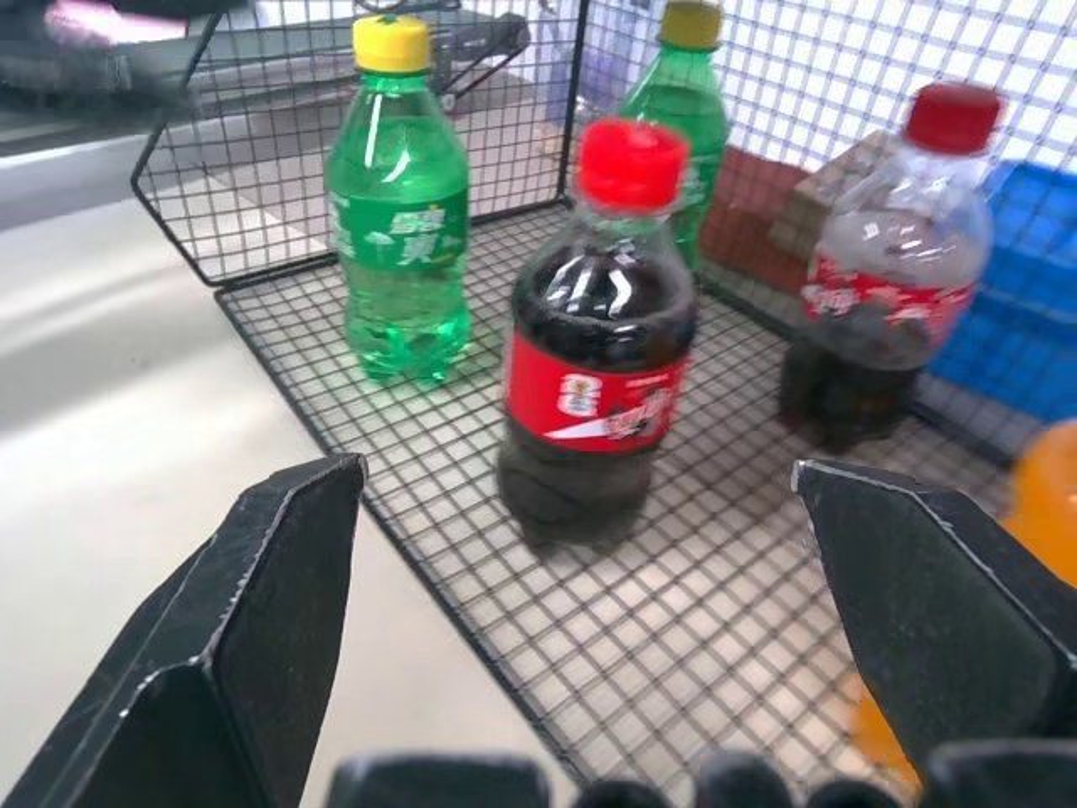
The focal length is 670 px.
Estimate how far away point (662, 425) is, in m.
0.23
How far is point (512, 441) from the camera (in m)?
0.25
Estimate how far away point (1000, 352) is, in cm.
33.4
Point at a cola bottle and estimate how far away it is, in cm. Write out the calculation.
Pixel: (601, 337)
Opposite edges: (511, 325), (692, 340)
Apparent size = √((692 - 511)² + (340 - 325)²) = 182 px
Physical size ≈ 5.8 cm
Depth = focal length · physical size / apparent size = 670 · 5.8 / 182 = 21.4 cm
